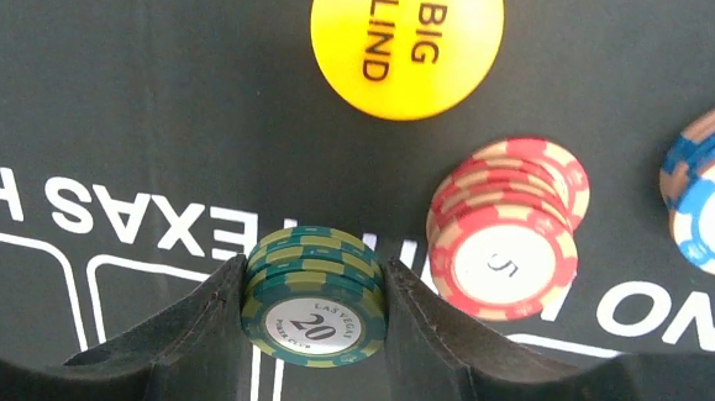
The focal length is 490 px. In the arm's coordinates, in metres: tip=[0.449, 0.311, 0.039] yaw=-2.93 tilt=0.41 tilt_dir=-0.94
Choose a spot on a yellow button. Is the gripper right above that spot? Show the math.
Yellow button: at (409, 4)
Spot straight below the gripper: (315, 267)
Error right in the image ~ 0.022 m
Error up in the image ~ 0.075 m
Image right, in the arm's axes = (cos(yaw), sin(yaw)) = (cos(-2.93), sin(-2.93)) = (-0.978, -0.210)
Image up, in the arm's axes = (-sin(yaw), cos(yaw)) = (0.210, -0.978)
Move = error right * image right + error up * image up = 0.022 * (-0.978, -0.210) + 0.075 * (0.210, -0.978) = (-0.006, -0.078) m
Target = tip + move = (0.449, 0.311) + (-0.006, -0.078) = (0.443, 0.233) m
Distance to move = sqrt((-0.006)**2 + (-0.078)**2) = 0.078 m
Lined up (within 0.02 m)? 0.078 >= 0.02, so no
